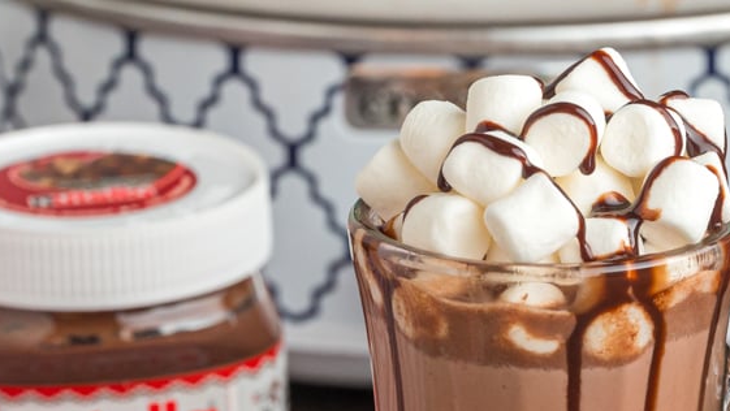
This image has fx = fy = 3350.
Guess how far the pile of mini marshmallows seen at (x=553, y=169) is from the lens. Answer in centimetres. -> about 63.4 cm
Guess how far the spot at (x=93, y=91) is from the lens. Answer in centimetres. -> about 96.5 cm
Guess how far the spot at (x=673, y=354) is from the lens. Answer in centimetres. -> about 64.4 cm
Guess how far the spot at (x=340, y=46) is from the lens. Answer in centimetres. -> about 92.7 cm
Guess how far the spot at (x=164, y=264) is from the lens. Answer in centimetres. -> about 81.9 cm
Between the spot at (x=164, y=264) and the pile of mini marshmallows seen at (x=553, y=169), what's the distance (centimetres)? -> about 21.3 cm
